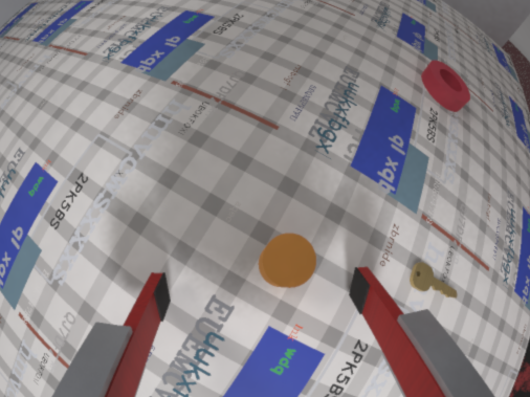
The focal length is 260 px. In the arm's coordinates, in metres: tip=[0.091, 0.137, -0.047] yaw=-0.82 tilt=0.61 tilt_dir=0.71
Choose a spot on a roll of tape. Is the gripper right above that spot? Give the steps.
Roll of tape: at (441, 89)
Spot straight below the gripper: (260, 287)
Offset right in the picture: about 0.188 m
Offset up in the picture: about 0.164 m
Picture right, in the arm's axes = (cos(yaw), sin(yaw)) = (cos(-0.82), sin(-0.82)) = (0.682, -0.731)
Picture up, in the arm's axes = (-sin(yaw), cos(yaw)) = (0.731, 0.682)
Move = offset right * picture right + offset up * picture up = 0.188 * (0.682, -0.731) + 0.164 * (0.731, 0.682) = (0.248, -0.026) m
New position = tip + move = (0.091, 0.137) + (0.248, -0.026) = (0.339, 0.111) m
Distance to move = sqrt(0.248^2 + (-0.026)^2) = 0.249 m
Lined up (within 0.02 m)? 0.249 >= 0.02, so no
